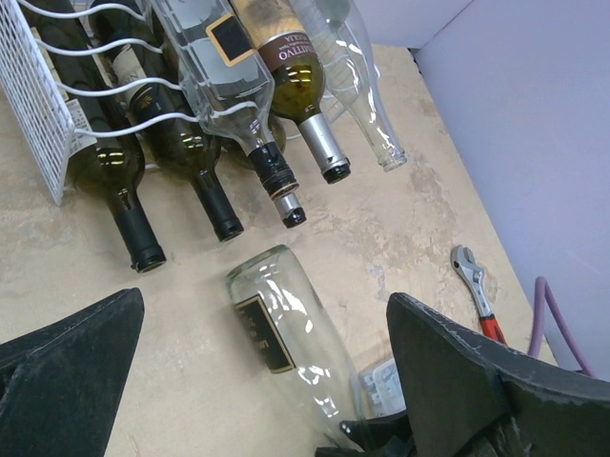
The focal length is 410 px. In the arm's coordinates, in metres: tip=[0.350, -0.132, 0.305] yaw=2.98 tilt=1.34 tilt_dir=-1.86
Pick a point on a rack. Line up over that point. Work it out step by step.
Rack: at (52, 130)
Spot straight below the gripper: (120, 380)
Gap right in the picture ≈ -0.099 m
Gap up in the picture ≈ 0.168 m
Picture right, in the arm's axes = (cos(yaw), sin(yaw)) = (cos(2.98), sin(2.98)) = (-0.987, 0.161)
Picture up, in the arm's axes = (-sin(yaw), cos(yaw)) = (-0.161, -0.987)
Move = gap right × picture right + gap up × picture up = -0.099 × (-0.987, 0.161) + 0.168 × (-0.161, -0.987) = (0.071, -0.182) m
Target = tip + move = (0.350, -0.132) + (0.071, -0.182) = (0.421, -0.314) m
Length of the move = √(0.071² + (-0.182)²) = 0.195 m
Already lined up (within 0.02 m)? 0.195 ≥ 0.02, so no
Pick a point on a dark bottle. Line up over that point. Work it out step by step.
Dark bottle: at (185, 148)
Spot straight below the gripper: (120, 380)
Gap right in the picture ≈ 0.013 m
Gap up in the picture ≈ 0.219 m
Picture right, in the arm's axes = (cos(yaw), sin(yaw)) = (cos(2.98), sin(2.98)) = (-0.987, 0.161)
Picture up, in the arm's axes = (-sin(yaw), cos(yaw)) = (-0.161, -0.987)
Move = gap right × picture right + gap up × picture up = 0.013 × (-0.987, 0.161) + 0.219 × (-0.161, -0.987) = (-0.048, -0.214) m
Target = tip + move = (0.350, -0.132) + (-0.048, -0.214) = (0.302, -0.346) m
Length of the move = √((-0.048)² + (-0.214)²) = 0.219 m
Already lined up (within 0.02 m)? 0.219 ≥ 0.02, so no
